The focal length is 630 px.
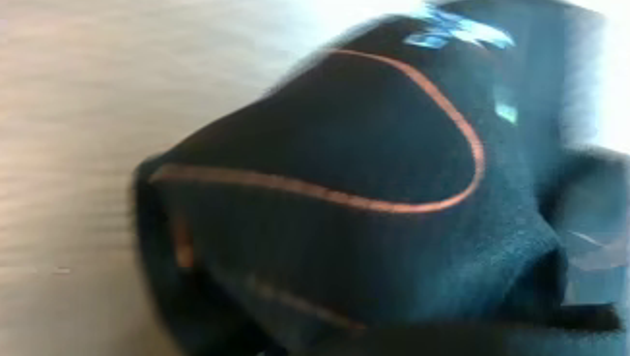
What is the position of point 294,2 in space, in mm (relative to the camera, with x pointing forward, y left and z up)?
(207, 6, 55)

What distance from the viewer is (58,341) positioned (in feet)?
0.679

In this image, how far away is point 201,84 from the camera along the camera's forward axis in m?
0.207

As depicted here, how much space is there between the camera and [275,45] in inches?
8.15

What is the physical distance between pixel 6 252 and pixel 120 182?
0.139ft

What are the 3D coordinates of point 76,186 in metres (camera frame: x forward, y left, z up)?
(0.208, 0.075, -0.003)

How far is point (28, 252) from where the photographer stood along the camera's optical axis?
0.681ft

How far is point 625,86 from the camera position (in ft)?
0.673

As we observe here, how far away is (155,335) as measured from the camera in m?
0.207

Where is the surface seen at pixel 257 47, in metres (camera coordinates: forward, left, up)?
(0.207, 0.017, 0.041)

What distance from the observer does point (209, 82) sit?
20.7 centimetres

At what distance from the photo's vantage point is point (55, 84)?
20.8 centimetres

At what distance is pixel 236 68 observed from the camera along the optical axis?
20.7cm
